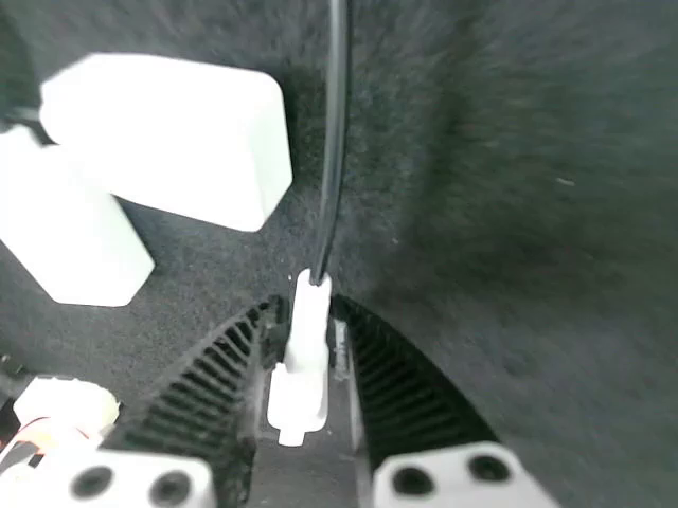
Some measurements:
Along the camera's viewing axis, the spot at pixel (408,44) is 0.095 meters out.
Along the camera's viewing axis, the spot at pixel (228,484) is 0.081 meters out.
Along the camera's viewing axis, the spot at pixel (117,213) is 0.145 meters out.
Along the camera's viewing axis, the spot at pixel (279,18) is 0.098 meters out.
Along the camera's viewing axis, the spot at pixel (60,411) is 0.230 meters out.
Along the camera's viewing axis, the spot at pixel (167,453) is 0.081 meters out.
